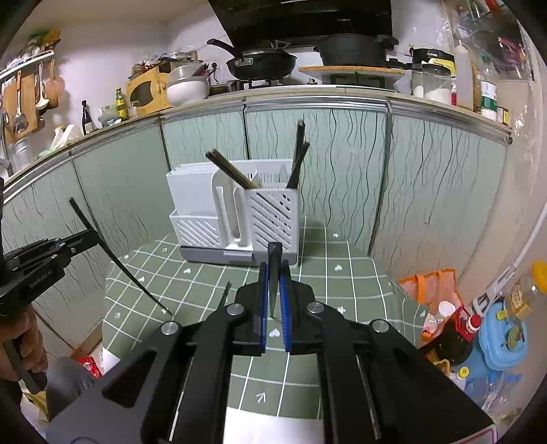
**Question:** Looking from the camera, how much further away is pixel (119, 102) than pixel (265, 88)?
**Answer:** 33.2 cm

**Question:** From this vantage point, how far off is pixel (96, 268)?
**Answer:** 60.5 cm

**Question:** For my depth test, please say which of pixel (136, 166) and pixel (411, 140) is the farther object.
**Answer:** pixel (136, 166)

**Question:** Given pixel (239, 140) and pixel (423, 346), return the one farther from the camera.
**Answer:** pixel (239, 140)

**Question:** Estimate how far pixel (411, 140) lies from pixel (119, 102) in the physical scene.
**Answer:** 152.3 cm

